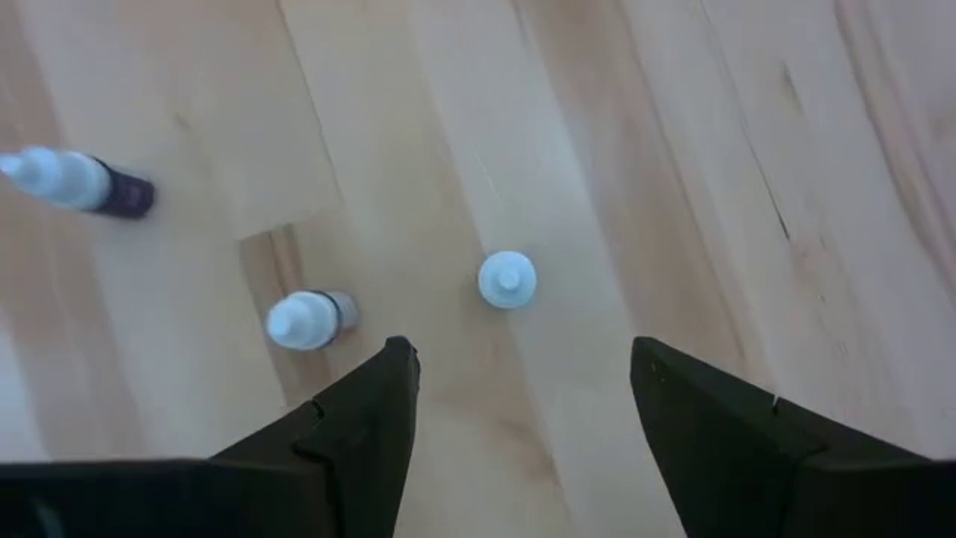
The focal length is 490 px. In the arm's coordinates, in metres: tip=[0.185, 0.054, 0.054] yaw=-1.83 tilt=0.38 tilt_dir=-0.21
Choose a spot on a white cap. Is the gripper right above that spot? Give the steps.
White cap: pixel (505, 275)
Spot straight below the gripper: (511, 324)
Error right in the image ≈ -0.004 m
Error up in the image ≈ 0.018 m
Image right, in the arm's axes = (cos(yaw), sin(yaw)) = (cos(-1.83), sin(-1.83)) = (-0.256, -0.967)
Image up, in the arm's axes = (-sin(yaw), cos(yaw)) = (0.967, -0.256)
Move = error right × image right + error up × image up = -0.004 × (-0.256, -0.967) + 0.018 × (0.967, -0.256) = (0.018, -0.001) m
Goal = tip + move = (0.185, 0.054) + (0.018, -0.001) = (0.203, 0.053) m
Length of the move = √(0.018² + (-0.001)²) = 0.018 m
Lined up (within 0.02 m)? 0.018 < 0.02, so yes
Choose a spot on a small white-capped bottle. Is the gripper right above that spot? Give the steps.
Small white-capped bottle: pixel (314, 314)
Spot straight below the gripper: (511, 324)
Error right in the image ≈ -0.060 m
Error up in the image ≈ 0.006 m
Image right, in the arm's axes = (cos(yaw), sin(yaw)) = (cos(-1.83), sin(-1.83)) = (-0.256, -0.967)
Image up, in the arm's axes = (-sin(yaw), cos(yaw)) = (0.967, -0.256)
Move = error right × image right + error up × image up = -0.060 × (-0.256, -0.967) + 0.006 × (0.967, -0.256) = (0.021, 0.056) m
Goal = tip + move = (0.185, 0.054) + (0.021, 0.056) = (0.206, 0.110) m
Length of the move = √(0.021² + 0.056²) = 0.060 m
Lined up (within 0.02 m)? 0.060 ≥ 0.02, so no
